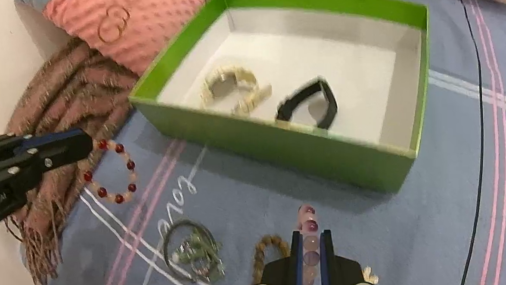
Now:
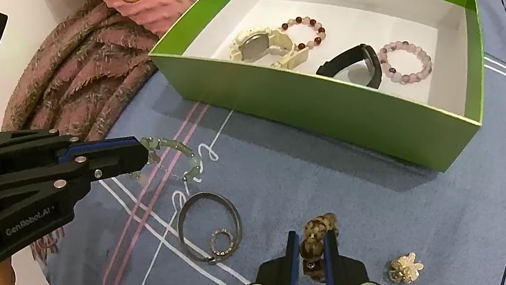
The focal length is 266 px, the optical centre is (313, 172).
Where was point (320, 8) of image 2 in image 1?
[284, 40]
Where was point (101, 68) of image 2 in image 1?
[87, 106]
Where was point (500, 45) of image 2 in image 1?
[461, 61]
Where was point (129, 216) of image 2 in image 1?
[122, 243]
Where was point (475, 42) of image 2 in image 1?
[423, 70]
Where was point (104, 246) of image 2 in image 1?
[101, 271]
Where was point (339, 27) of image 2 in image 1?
[301, 58]
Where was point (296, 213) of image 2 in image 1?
[264, 237]
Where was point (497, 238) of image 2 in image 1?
[453, 250]
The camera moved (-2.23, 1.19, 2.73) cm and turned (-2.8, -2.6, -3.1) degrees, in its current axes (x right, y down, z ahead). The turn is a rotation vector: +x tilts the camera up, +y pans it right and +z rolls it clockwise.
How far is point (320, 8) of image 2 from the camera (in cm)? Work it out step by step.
Same point in image 1: (284, 40)
Lens distortion: too large to triangulate
Depth ≈ 28.7 cm
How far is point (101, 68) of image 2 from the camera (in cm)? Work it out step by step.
Same point in image 1: (87, 106)
Lens distortion: too large to triangulate
Depth ≈ 22.5 cm
